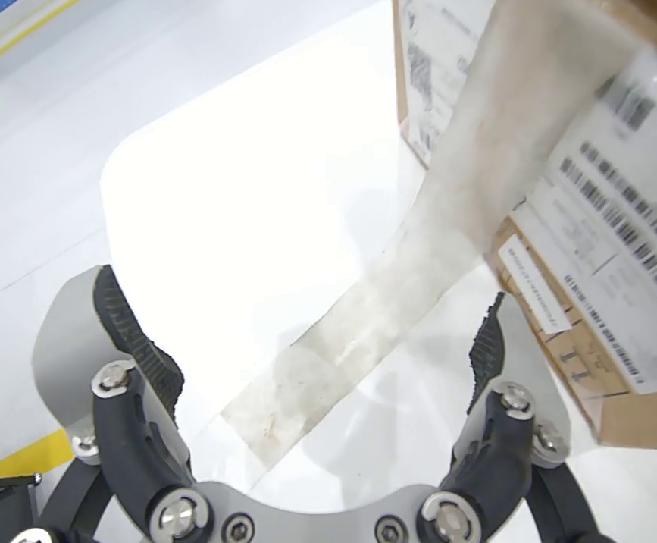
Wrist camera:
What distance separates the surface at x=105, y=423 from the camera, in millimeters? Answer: about 62 mm
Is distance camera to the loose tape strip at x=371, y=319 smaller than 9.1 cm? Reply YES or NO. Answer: NO
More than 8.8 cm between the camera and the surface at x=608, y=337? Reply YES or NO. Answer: YES
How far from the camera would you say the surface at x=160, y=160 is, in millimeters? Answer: about 317 mm
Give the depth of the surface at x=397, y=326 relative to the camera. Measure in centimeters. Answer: about 22.2 cm
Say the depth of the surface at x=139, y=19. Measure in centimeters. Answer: about 165.4 cm
